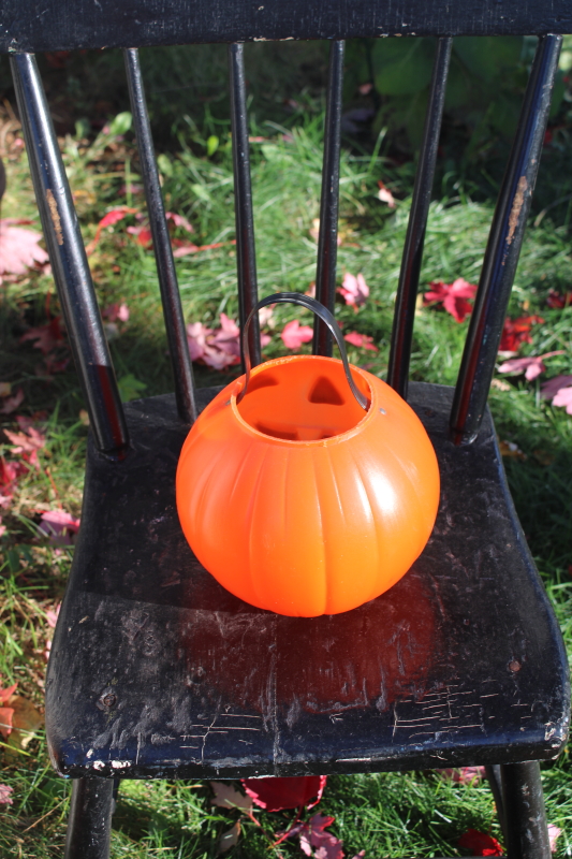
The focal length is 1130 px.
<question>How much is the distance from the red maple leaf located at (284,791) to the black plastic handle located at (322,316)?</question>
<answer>0.650 meters</answer>
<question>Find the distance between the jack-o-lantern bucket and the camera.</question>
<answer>0.857 meters</answer>
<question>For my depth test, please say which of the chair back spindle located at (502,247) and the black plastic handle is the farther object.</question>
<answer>the chair back spindle</answer>
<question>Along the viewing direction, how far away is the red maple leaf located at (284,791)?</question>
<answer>1.261 meters</answer>
